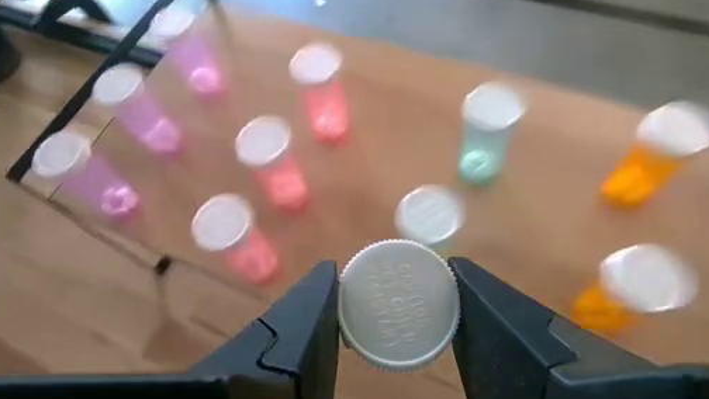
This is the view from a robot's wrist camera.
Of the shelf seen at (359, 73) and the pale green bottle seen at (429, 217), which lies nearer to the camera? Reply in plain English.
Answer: Of the shelf seen at (359, 73) and the pale green bottle seen at (429, 217), the shallower in depth is the pale green bottle.
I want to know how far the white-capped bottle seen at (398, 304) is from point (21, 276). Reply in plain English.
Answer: The segment joining the white-capped bottle seen at (398, 304) and point (21, 276) has a length of 48.1 cm.
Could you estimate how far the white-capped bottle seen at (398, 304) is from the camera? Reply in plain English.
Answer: From where the picture was taken, the white-capped bottle seen at (398, 304) is about 9.4 cm away.
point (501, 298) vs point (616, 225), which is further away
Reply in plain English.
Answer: Seen from the camera, of point (501, 298) and point (616, 225) the further one is point (616, 225).
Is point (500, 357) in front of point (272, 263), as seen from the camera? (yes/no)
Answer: yes
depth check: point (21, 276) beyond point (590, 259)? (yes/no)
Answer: yes
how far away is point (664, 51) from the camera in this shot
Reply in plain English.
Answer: The picture puts point (664, 51) at a depth of 159.1 cm.
